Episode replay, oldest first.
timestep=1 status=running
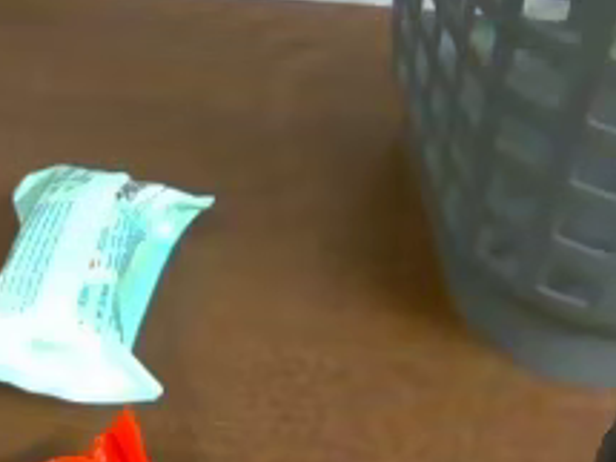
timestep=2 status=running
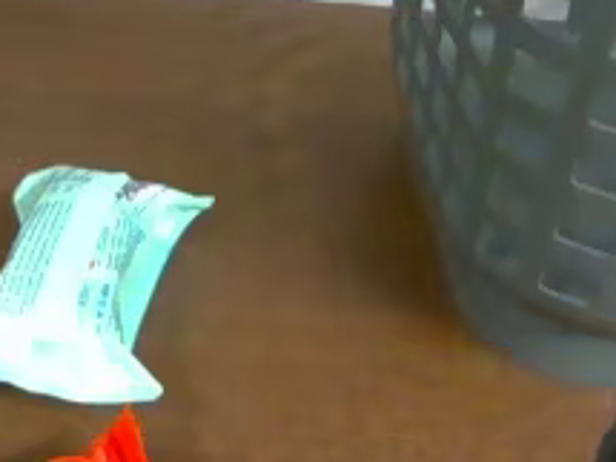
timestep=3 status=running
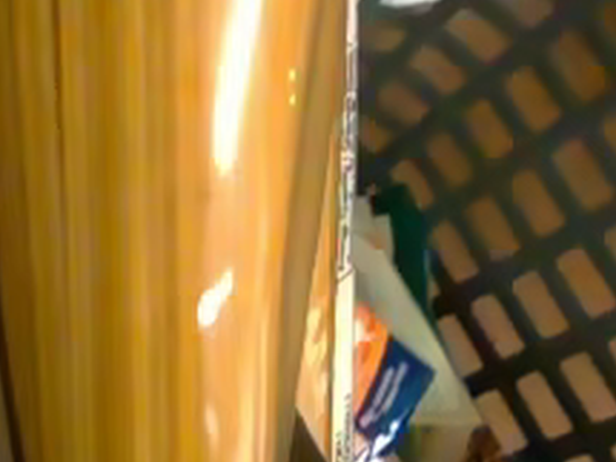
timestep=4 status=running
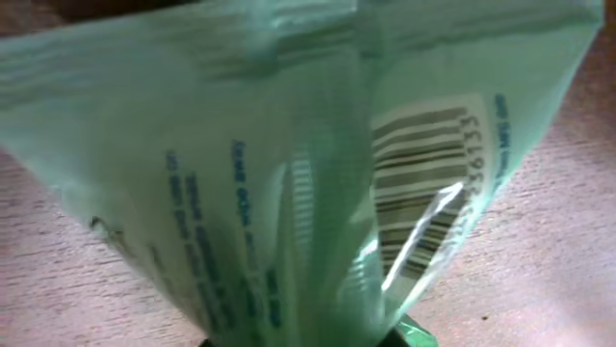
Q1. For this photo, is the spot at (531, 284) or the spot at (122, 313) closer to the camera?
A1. spot at (122, 313)

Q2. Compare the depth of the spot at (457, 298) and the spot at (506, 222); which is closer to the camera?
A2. spot at (506, 222)

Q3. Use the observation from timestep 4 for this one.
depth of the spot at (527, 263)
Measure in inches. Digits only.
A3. 5.5

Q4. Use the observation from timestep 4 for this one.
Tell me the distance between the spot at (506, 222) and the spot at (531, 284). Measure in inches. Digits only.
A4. 2.7

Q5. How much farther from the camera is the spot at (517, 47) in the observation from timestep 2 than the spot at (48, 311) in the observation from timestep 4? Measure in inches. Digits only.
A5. 7.9

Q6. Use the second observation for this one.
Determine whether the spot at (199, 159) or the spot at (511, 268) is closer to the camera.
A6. spot at (511, 268)

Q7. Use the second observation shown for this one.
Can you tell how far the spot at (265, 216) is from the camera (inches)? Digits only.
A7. 16.3

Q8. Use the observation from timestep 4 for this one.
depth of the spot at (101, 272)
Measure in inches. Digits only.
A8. 3.5

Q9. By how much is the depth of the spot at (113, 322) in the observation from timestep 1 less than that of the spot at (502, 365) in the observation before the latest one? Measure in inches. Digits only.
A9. 4.2

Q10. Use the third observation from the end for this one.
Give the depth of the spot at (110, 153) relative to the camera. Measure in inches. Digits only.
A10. 17.1

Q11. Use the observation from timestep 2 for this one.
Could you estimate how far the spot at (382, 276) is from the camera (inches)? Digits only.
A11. 15.5

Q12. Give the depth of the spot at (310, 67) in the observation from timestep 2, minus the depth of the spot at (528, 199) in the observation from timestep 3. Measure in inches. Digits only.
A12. 5.7

